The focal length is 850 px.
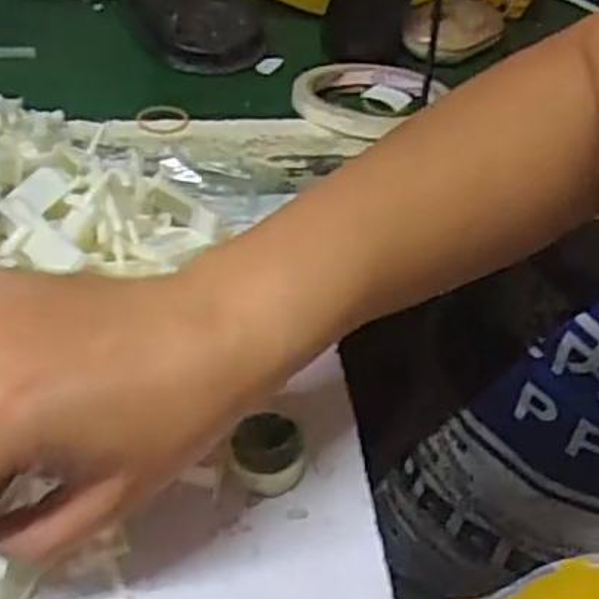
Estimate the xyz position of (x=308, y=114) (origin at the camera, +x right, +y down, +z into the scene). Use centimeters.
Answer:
(0.5, -11.3, 52.1)

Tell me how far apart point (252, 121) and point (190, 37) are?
11.1cm

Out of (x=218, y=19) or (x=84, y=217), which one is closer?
(x=84, y=217)

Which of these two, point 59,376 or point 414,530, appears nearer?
point 59,376

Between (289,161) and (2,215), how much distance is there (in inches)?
7.07

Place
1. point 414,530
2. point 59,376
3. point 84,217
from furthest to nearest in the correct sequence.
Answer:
point 414,530 → point 84,217 → point 59,376

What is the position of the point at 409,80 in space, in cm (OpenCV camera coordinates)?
(7.3, -14.6, 57.3)

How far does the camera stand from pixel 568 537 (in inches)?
32.74

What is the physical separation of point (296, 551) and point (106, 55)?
38.3cm

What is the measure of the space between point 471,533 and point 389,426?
14.3 cm

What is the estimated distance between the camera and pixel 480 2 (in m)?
0.655

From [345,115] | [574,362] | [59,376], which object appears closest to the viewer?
[59,376]

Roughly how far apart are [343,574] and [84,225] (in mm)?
200

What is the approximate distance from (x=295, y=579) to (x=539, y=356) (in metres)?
0.449

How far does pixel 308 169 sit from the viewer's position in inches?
19.73

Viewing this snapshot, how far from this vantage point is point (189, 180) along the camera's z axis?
469 mm

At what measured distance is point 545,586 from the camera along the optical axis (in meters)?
0.439

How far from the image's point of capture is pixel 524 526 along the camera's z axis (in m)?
0.848

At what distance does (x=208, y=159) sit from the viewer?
0.483 metres

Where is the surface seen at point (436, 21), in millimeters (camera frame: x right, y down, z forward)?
(100, -205, 636)

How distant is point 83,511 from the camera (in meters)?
0.272

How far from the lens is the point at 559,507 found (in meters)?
0.812

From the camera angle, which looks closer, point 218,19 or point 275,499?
point 275,499
